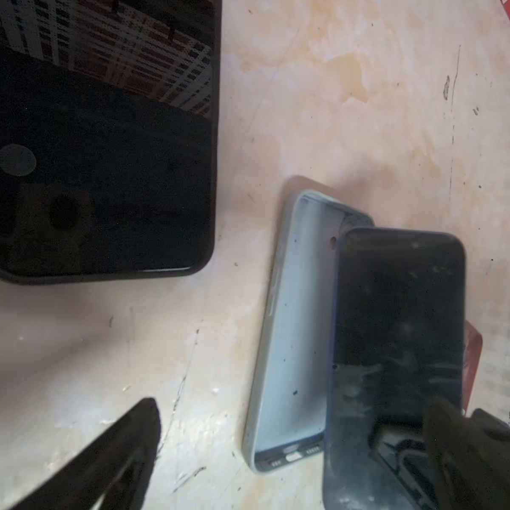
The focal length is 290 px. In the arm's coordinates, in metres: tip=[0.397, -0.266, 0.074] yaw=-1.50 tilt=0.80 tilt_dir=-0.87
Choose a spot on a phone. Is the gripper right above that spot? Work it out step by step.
Phone: at (91, 78)
Going straight down, the gripper lands at: (209, 360)
Error right in the picture ≈ -0.048 m
Error up in the picture ≈ 0.105 m
Picture right, in the arm's axes = (cos(yaw), sin(yaw)) = (cos(-1.50), sin(-1.50)) = (0.071, -0.997)
Picture up, in the arm's axes = (-sin(yaw), cos(yaw)) = (0.997, 0.071)
Move = error right × picture right + error up × picture up = -0.048 × (0.071, -0.997) + 0.105 × (0.997, 0.071) = (0.101, 0.055) m
Goal = tip + move = (0.397, -0.266) + (0.101, 0.055) = (0.498, -0.211) m
Length of the move = √(0.101² + 0.055²) = 0.115 m
Lined up (within 0.02 m)? 0.115 ≥ 0.02, so no
